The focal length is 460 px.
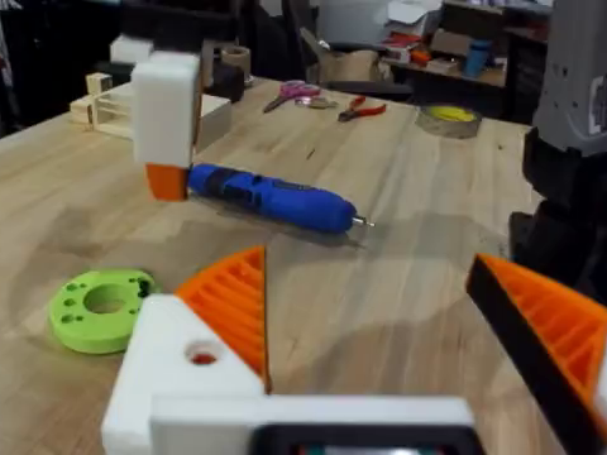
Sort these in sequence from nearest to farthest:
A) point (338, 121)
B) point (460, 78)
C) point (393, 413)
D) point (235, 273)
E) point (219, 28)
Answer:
point (393, 413) < point (235, 273) < point (219, 28) < point (338, 121) < point (460, 78)

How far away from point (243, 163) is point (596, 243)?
0.42 m

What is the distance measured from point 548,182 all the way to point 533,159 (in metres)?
0.03

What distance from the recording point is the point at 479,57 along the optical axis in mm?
2196

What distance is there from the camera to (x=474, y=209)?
0.61 metres

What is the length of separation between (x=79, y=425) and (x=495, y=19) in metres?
2.42

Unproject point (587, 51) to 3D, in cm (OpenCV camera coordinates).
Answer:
(20.4, -12.8, 35.6)

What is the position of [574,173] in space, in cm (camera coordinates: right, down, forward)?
(22.0, -4.4, 39.9)

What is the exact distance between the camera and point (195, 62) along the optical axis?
0.26m

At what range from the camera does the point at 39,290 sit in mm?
391

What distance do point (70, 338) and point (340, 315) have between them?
0.22m

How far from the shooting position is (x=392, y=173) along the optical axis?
0.67 m

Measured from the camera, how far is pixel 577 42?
0.36 metres

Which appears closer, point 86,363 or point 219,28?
point 219,28

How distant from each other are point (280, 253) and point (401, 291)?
0.413 ft

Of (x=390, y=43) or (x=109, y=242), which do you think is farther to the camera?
(x=390, y=43)

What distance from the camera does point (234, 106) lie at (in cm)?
85.5

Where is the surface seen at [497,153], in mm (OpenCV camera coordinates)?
(311, -119, 778)

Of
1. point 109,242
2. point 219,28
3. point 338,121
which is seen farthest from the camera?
point 338,121

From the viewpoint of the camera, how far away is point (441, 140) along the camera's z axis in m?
0.80

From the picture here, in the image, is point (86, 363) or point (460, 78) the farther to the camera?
point (460, 78)

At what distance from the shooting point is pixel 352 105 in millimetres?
905

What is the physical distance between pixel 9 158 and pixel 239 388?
625 mm
